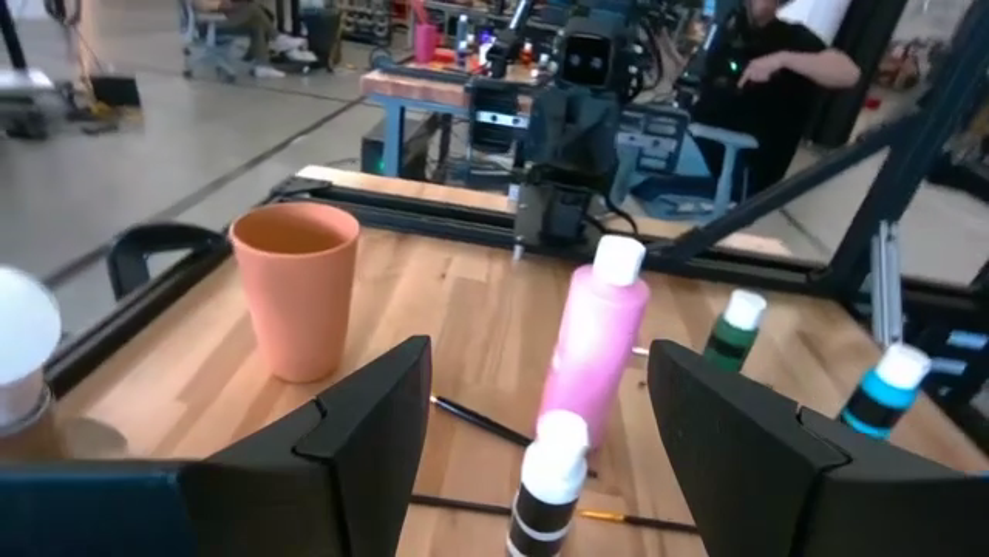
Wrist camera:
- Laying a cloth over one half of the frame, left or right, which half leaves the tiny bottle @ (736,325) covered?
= right
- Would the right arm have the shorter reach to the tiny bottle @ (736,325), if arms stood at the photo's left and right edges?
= yes
